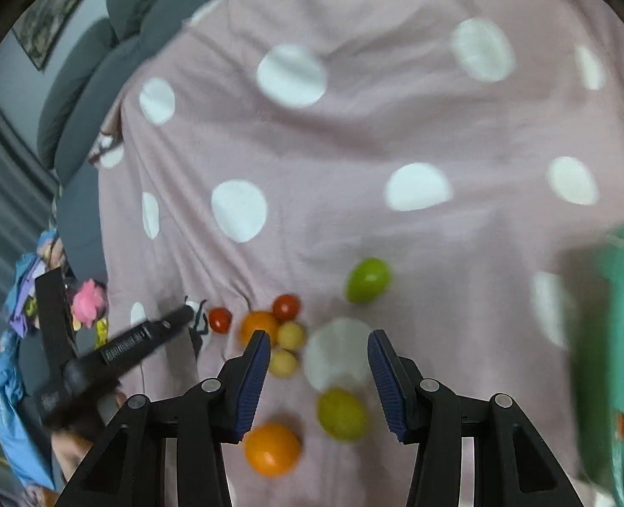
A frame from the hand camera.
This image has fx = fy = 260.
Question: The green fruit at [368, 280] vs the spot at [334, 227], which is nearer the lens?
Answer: The green fruit at [368, 280].

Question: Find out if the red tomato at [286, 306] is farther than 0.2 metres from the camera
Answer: Yes.

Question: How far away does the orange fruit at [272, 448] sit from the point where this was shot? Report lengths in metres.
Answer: 0.149 metres.

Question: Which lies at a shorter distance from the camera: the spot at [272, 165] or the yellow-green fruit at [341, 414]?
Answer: The yellow-green fruit at [341, 414].

